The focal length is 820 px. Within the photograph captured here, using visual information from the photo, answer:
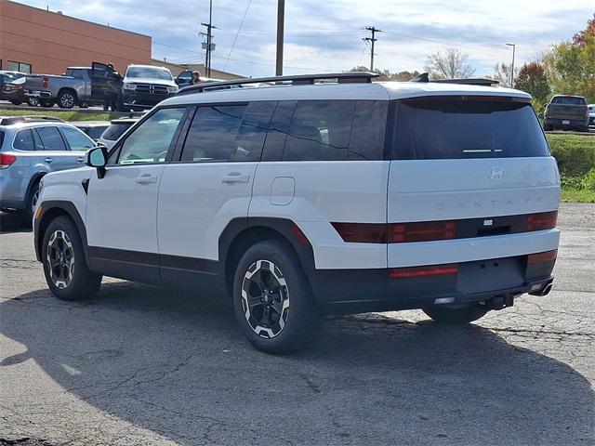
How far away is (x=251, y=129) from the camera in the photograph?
21.3 ft

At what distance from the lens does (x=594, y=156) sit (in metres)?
26.5

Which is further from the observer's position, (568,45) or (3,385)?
(568,45)

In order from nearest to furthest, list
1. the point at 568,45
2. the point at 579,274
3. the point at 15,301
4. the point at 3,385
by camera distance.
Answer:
1. the point at 3,385
2. the point at 15,301
3. the point at 579,274
4. the point at 568,45

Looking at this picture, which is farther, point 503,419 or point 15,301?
point 15,301

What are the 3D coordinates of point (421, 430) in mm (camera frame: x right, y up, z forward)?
(699, -1170, 4637)

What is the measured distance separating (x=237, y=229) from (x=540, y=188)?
229cm

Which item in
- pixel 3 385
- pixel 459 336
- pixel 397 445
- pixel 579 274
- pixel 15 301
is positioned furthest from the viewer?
pixel 579 274

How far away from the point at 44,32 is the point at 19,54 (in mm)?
3465

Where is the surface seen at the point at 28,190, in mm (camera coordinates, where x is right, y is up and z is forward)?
(-4373, 521, 13375)

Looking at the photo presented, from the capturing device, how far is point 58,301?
8047 millimetres

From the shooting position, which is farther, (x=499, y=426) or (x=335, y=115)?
(x=335, y=115)

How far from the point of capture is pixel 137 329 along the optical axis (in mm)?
6984

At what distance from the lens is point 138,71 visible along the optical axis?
31766mm

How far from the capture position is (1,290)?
854cm

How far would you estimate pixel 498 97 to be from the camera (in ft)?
19.8

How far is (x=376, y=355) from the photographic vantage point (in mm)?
6211

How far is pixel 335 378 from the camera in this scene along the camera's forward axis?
5.59 meters

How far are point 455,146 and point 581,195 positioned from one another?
15.1 m

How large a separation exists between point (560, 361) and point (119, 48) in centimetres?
7298

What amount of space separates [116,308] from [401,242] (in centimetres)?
339

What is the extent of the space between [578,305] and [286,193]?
11.6 feet

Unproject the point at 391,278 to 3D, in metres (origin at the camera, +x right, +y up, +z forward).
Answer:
(0.63, -0.37, 5.49)
